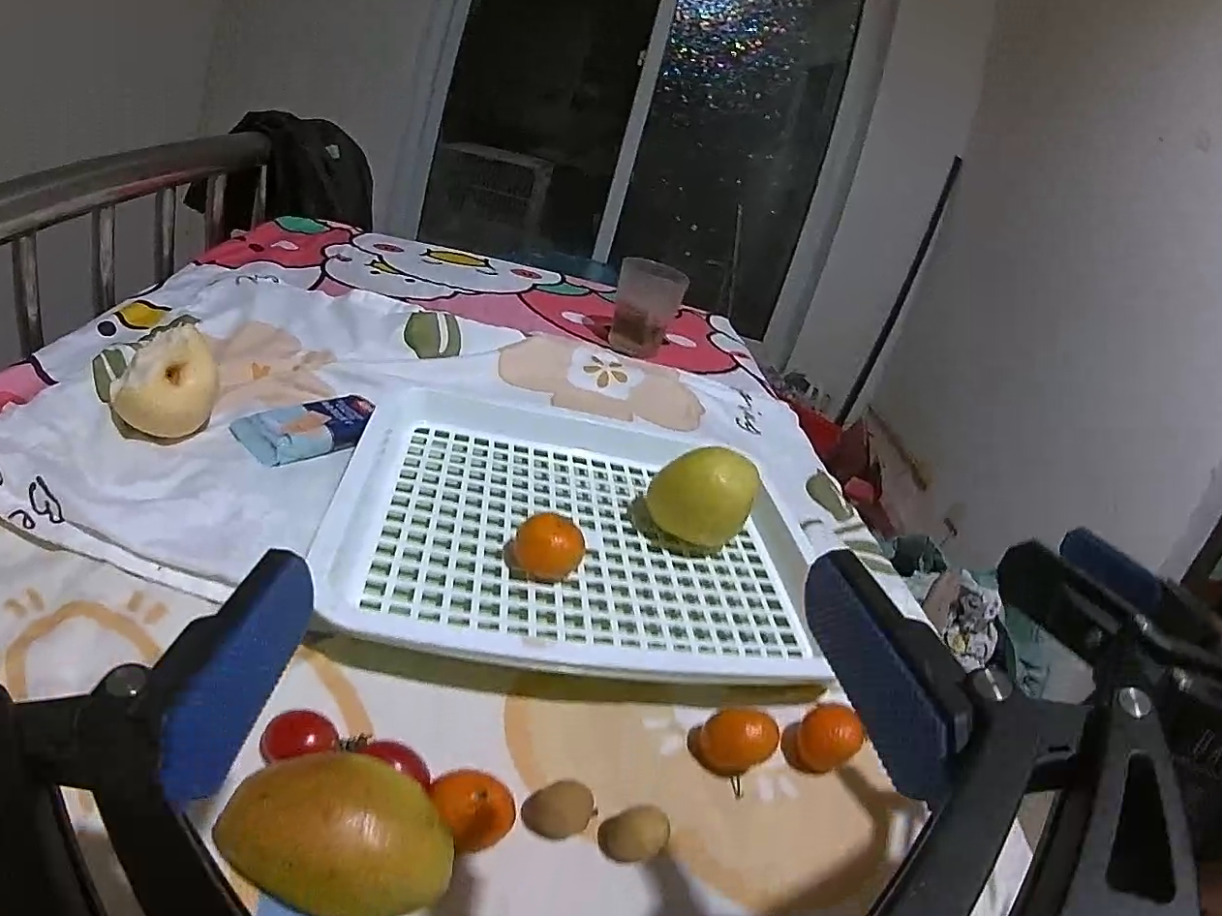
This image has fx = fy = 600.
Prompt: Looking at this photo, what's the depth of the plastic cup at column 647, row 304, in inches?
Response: 28.4

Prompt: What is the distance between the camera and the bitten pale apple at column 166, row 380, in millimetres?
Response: 343

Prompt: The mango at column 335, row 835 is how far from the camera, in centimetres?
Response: 13.4

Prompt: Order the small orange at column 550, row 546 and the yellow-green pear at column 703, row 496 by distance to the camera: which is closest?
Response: small orange

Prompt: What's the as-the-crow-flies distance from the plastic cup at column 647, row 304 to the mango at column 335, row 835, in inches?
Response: 25.9

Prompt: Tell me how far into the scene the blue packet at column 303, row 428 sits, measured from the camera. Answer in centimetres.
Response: 39.5

